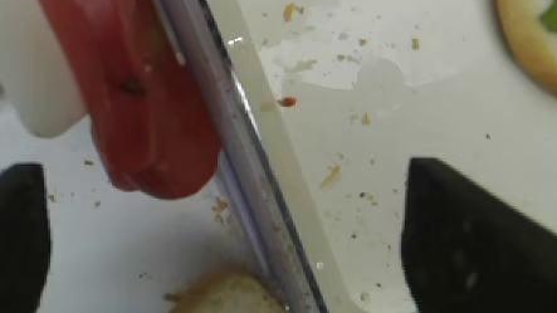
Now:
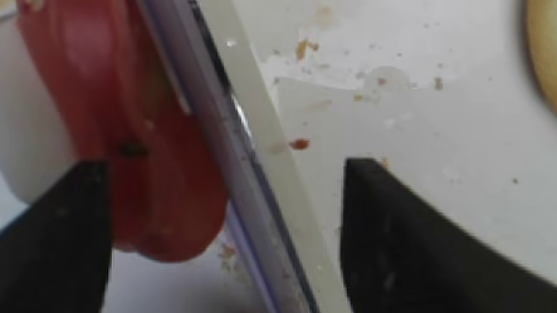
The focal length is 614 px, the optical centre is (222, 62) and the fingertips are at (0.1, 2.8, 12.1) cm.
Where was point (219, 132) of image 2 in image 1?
[212, 90]
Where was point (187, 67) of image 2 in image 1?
[183, 26]
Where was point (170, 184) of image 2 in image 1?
[167, 122]
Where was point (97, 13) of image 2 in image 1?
out of view
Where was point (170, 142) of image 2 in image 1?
[167, 89]
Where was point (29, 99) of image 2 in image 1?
[38, 42]
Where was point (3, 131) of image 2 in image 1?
[17, 68]
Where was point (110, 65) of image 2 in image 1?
[112, 7]
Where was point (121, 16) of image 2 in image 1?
out of view
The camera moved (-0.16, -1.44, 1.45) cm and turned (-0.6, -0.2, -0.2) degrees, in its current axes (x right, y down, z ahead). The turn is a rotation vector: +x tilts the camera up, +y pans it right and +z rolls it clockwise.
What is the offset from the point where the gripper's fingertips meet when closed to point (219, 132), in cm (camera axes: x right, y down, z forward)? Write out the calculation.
Same point in image 1: (212, 90)
Lens distortion: small
Without the rotation = (212, 90) rotated by (0.6, 0.2, 0.2) degrees = (214, 84)
Disparity in y = 84 - 132 = -48 px
Pixels from centre = 84 - 62 = 22 px
Depth = (focal length * move down - pixels from centre * move ahead) / disparity = (614 * (-1.44) - 22 * 1.45) / (-48) = (-884.16 - 31.9) / (-48) = -916.06 / (-48) = 19.1 cm
Right of the camera = (x - centre x) * depth / focal length = (219 - 222) * 19.1 / 614 = -0.1 cm
Down from the camera = (y - centre y) * depth / focal length = (132 - 62) * 19.1 / 614 = 2.2 cm
Offset = (right, down, depth) - fingertips = (-0.1, 2.2, 19.1) - (0.1, 2.8, 12.1) = (-0.2, -0.6, 7.0) cm
Between the fingers? no
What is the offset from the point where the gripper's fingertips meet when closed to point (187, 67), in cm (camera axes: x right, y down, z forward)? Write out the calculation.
Same point in image 1: (183, 26)
Lens distortion: small
Without the rotation = (183, 26) rotated by (0.6, 0.2, 0.2) degrees = (185, 19)
Disparity in y = 19 - 67 = -48 px
Pixels from centre = 19 - 62 = -43 px
Depth = (focal length * move down - pixels from centre * move ahead) / disparity = (614 * (-1.44) - (-43) * 1.45) / (-48) = (-884.16 - (-62.35)) / (-48) = -821.81 / (-48) = 17.1 cm
Right of the camera = (x - centre x) * depth / focal length = (187 - 222) * 17.1 / 614 = -1.0 cm
Down from the camera = (y - centre y) * depth / focal length = (67 - 62) * 17.1 / 614 = 0.1 cm
Offset = (right, down, depth) - fingertips = (-1.0, 0.1, 17.1) - (0.1, 2.8, 12.1) = (-1.1, -2.7, 5.0) cm
Between the fingers? no
